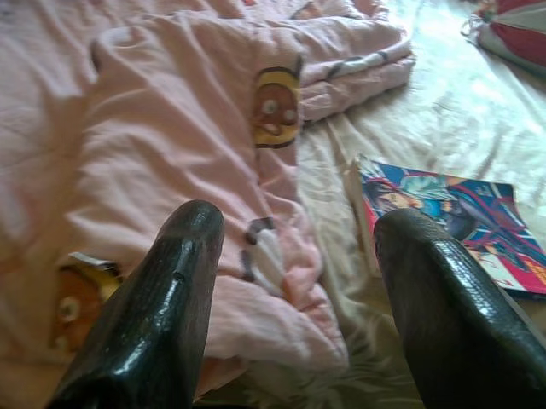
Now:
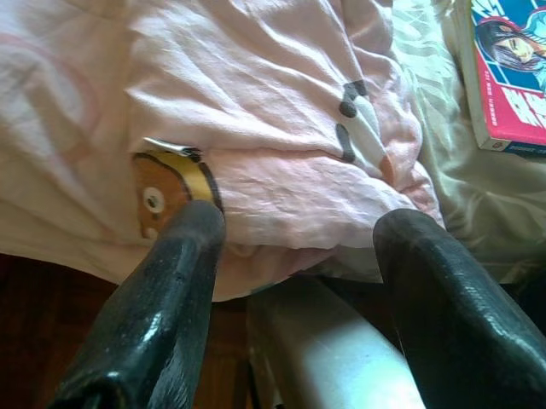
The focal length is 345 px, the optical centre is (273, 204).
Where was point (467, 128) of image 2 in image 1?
[363, 258]
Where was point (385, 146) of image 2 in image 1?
[287, 270]
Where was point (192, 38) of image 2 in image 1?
[129, 179]
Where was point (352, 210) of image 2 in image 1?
[248, 323]
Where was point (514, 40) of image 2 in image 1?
[393, 195]
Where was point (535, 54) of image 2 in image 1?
[409, 205]
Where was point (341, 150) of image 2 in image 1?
[242, 271]
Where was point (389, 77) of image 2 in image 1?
[292, 216]
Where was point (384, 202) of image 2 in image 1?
[280, 317]
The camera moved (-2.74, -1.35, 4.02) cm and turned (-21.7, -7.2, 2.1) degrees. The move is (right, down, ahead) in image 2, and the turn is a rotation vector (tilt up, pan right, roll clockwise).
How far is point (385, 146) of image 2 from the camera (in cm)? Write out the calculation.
Match in image 1: (287, 270)
Lens distortion: small
Corrected for the turn = (287, 270) rotated by (21.7, 7.2, -2.1) degrees = (331, 136)
Shift in x = 331 - 385 = -54 px
Pixels from centre = 331 - 273 = 58 px
Depth = (focal length · move right - pixels from centre · move ahead) / shift = (345 · (-2.74) - 58 · 4.02) / (-54) = (-945.3 - 233.16) / (-54) = -1178.46 / (-54) = 21.8 cm
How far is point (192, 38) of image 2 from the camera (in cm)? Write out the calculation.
Match in image 1: (129, 179)
Lens distortion: small
Corrected for the turn = (129, 179) rotated by (21.7, 7.2, -2.1) degrees = (163, 47)
Shift in x = 163 - 192 = -29 px
Pixels from centre = 163 - 273 = -110 px
Depth = (focal length · move right - pixels from centre · move ahead) / shift = (345 · (-2.74) - (-110) · 4.02) / (-29) = (-945.3 - (-442.2)) / (-29) = -503.1 / (-29) = 17.3 cm
